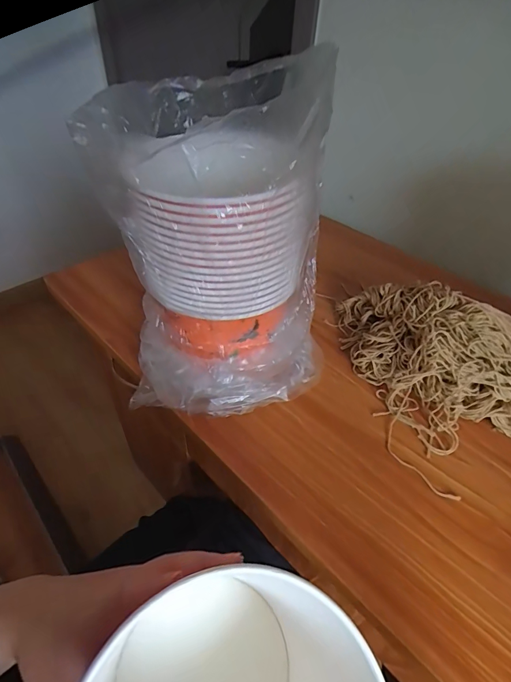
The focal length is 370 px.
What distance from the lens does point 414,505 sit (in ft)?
1.226

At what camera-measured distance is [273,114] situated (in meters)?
0.232

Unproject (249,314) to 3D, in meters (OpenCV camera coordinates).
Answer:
(-0.006, -0.026, 0.363)

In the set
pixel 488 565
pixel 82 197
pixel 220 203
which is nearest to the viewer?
pixel 220 203

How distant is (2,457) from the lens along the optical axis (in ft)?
2.256

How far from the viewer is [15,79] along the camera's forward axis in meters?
0.274

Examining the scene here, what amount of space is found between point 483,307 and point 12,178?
650 mm

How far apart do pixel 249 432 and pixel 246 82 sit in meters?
0.352

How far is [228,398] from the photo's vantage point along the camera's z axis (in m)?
0.422

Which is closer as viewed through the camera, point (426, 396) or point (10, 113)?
point (10, 113)

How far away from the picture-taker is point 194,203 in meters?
0.279

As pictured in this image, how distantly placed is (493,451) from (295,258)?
31.1 centimetres

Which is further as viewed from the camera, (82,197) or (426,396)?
(82,197)

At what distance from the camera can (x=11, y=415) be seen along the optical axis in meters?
1.800

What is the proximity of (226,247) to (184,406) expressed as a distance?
0.660 ft

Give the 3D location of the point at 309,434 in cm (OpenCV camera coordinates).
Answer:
(6.1, 10.6, 42.2)

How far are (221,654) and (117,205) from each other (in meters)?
0.366

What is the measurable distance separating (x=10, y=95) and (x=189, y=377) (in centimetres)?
29.5

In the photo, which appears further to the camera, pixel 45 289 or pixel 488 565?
pixel 45 289

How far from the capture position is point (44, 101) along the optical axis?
28.6 cm

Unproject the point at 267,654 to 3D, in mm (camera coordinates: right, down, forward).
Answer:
(9, 242, 287)

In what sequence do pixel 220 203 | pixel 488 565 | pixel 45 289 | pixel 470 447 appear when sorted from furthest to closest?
pixel 45 289 → pixel 470 447 → pixel 488 565 → pixel 220 203

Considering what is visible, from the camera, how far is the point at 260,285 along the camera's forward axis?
0.344 meters
